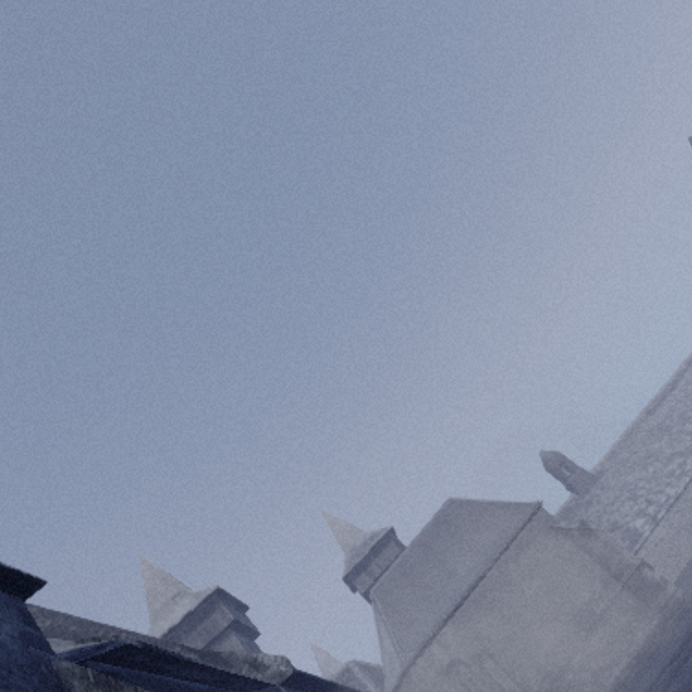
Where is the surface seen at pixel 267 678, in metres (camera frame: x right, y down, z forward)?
(-1.54, 7.18, 13.13)

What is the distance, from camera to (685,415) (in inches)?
1715

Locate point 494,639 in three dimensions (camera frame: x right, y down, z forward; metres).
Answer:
(7.12, 13.75, 26.71)

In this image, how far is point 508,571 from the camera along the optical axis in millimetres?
27753

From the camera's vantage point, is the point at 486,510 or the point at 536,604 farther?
the point at 486,510

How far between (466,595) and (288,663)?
674 inches

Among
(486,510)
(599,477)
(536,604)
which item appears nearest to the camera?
(536,604)

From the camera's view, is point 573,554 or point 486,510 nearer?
point 573,554

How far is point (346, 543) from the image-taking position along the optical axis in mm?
39953

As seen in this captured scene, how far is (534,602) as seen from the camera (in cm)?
2675

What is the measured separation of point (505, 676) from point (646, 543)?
17.4 meters

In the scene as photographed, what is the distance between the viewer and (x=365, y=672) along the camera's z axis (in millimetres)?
34602

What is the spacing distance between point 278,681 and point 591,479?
3840 cm

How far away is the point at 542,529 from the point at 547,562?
157 centimetres

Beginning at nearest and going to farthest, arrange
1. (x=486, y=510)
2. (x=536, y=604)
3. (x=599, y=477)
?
(x=536, y=604)
(x=486, y=510)
(x=599, y=477)

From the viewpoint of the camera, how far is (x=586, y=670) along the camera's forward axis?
2469 centimetres

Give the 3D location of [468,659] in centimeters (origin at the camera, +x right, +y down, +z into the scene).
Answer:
(589, 1461, 2675)

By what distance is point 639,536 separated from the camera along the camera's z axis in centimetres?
3687

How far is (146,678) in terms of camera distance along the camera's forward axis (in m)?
9.46

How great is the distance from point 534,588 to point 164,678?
21.7 meters

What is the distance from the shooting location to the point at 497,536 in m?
29.0

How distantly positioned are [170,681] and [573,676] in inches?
851

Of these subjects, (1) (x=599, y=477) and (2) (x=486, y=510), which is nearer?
(2) (x=486, y=510)
